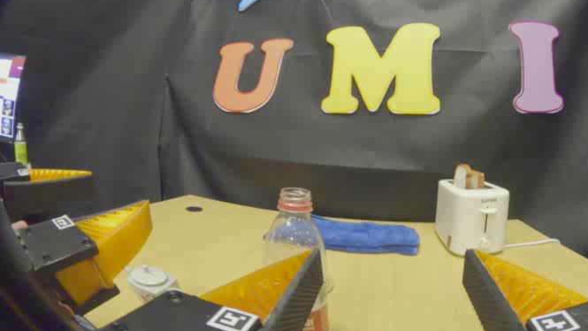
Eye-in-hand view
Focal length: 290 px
[request] how far away is the surface at (x=518, y=259) from the camera in this shot
[A] 31 inches [B] 17 inches
[reply] [B] 17 inches
[request] how far away is the surface at (x=348, y=85) from the camera in this shot
[A] 5 inches [B] 32 inches [C] 17 inches [D] 9 inches
[reply] [B] 32 inches
[request] how far away is the surface at (x=511, y=109) from the camera in this shot
[A] 22 inches [B] 11 inches
[reply] [A] 22 inches
[request] how far away is the surface at (x=506, y=219) from the camera in this shot
[A] 18 inches [B] 27 inches
[reply] [A] 18 inches
[request] how far away is the surface at (x=406, y=13) from the camera in this shot
[A] 28 inches [B] 53 inches
[reply] [A] 28 inches
[request] how far away is the surface at (x=462, y=288) from the camera in this shot
[A] 5 inches [B] 15 inches [C] 9 inches
[reply] [B] 15 inches
[request] i need the depth for the surface at (x=271, y=165)
[A] 20 inches [B] 38 inches [C] 72 inches
[reply] [B] 38 inches
[request] I'd like to know the distance between the surface at (x=406, y=13) and the surface at (x=348, y=85).
[A] 8 inches [B] 13 inches
[reply] [B] 13 inches
